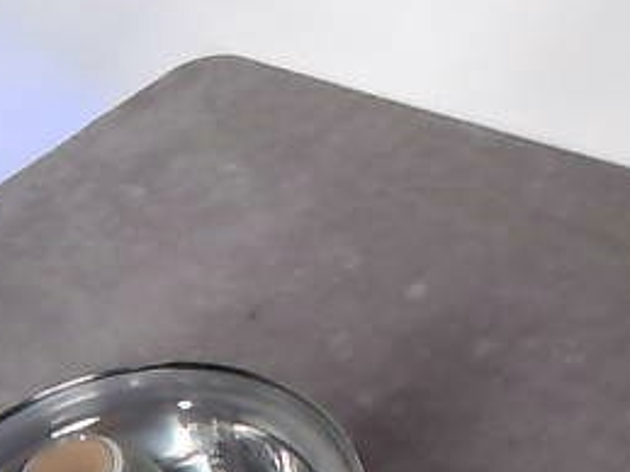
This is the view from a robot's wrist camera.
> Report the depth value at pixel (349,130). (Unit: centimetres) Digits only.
98
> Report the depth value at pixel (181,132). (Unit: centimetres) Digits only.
102
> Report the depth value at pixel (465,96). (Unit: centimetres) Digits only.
95
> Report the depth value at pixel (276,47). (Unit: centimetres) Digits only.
108
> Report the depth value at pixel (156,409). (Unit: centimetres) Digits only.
56
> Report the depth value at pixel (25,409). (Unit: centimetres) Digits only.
55
